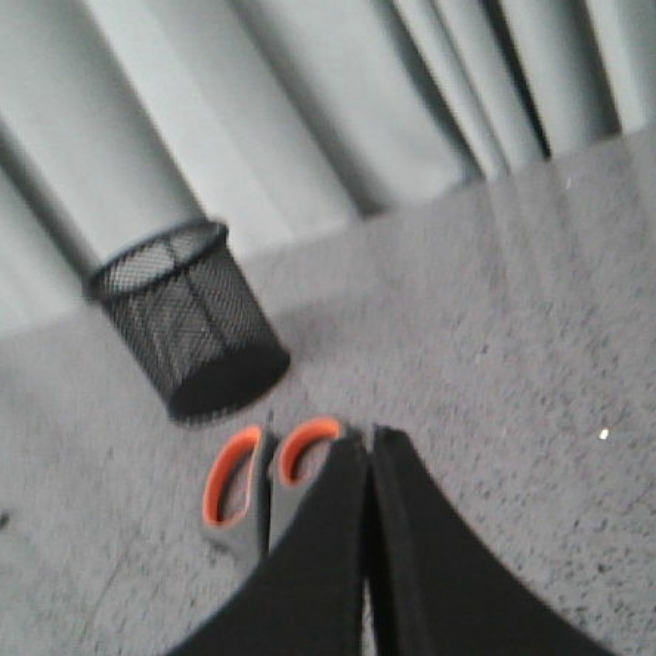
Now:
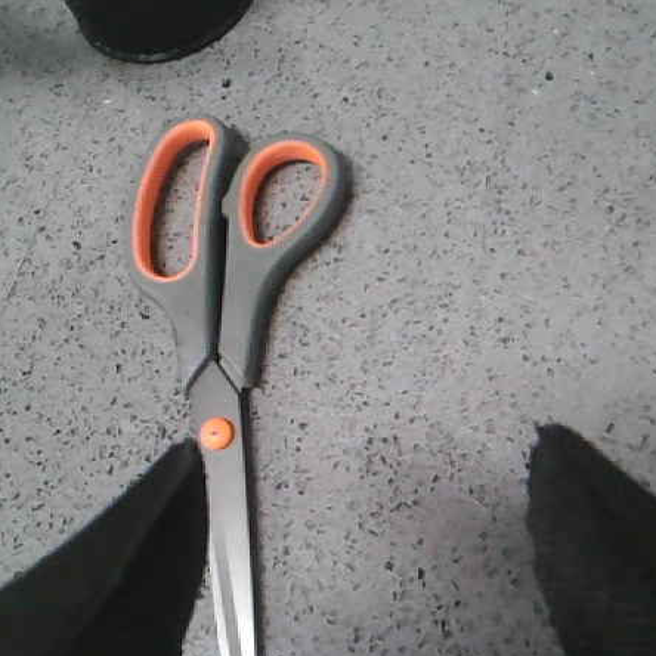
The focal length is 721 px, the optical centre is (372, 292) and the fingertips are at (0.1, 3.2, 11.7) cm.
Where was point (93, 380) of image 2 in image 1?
[172, 617]
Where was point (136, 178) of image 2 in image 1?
[206, 474]
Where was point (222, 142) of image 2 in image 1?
[266, 436]
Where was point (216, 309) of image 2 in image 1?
[265, 531]
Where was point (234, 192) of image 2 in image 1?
[276, 459]
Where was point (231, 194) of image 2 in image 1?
[274, 461]
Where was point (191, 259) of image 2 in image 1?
[246, 504]
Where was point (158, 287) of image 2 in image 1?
[223, 532]
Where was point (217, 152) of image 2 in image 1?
[263, 442]
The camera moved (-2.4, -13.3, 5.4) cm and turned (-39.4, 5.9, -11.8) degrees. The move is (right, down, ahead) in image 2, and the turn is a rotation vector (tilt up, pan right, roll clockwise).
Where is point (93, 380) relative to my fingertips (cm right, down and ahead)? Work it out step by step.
In image 1: (172, 617)
Lens distortion: small
With the camera's turn undone = (172, 617) rotated by (39.4, -5.9, 11.8) degrees = (87, 46)
Disparity in y = 46 - 380 = -334 px
Pixels from centre = 46 - 292 = -246 px
Depth = (focal length * move down - pixels from centre * move ahead) / disparity = (721 * (-13.3) - (-246) * 5.4) / (-334) = (-9589.3 - (-1328.4)) / (-334) = -8260.9 / (-334) = 24.7 cm
Right of the camera = (x - centre x) * depth / focal length = (93 - 372) * 24.7 / 721 = -9.6 cm
Down from the camera = (y - centre y) * depth / focal length = (380 - 292) * 24.7 / 721 = 3.0 cm
From the fingertips = (right, down, depth) - fingertips = (-9.6, 3.0, 24.7) - (0.1, 3.2, 11.7) = (-9.7, -0.2, 13.0) cm
Between the fingers? no
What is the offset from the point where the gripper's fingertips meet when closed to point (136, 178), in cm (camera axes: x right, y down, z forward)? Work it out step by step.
In image 1: (206, 474)
Lens distortion: small
With the camera's turn undone = (206, 474) rotated by (39.4, -5.9, 11.8) degrees = (123, -102)
Disparity in y = -102 - 178 = -280 px
Pixels from centre = -102 - 292 = -394 px
Depth = (focal length * move down - pixels from centre * move ahead) / disparity = (721 * (-13.3) - (-394) * 5.4) / (-280) = (-9589.3 - (-2127.6)) / (-280) = -7461.7 / (-280) = 26.6 cm
Right of the camera = (x - centre x) * depth / focal length = (136 - 372) * 26.6 / 721 = -8.7 cm
Down from the camera = (y - centre y) * depth / focal length = (178 - 292) * 26.6 / 721 = -4.2 cm
From the fingertips = (right, down, depth) - fingertips = (-8.7, -4.2, 26.6) - (0.1, 3.2, 11.7) = (-8.8, -7.4, 14.9) cm
Between the fingers? no
